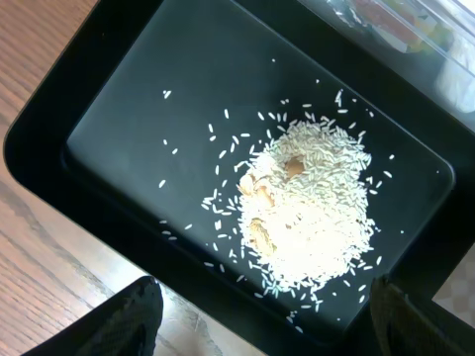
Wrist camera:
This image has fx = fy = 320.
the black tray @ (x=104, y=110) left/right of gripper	Left.
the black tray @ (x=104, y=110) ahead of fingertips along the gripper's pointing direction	15 cm.
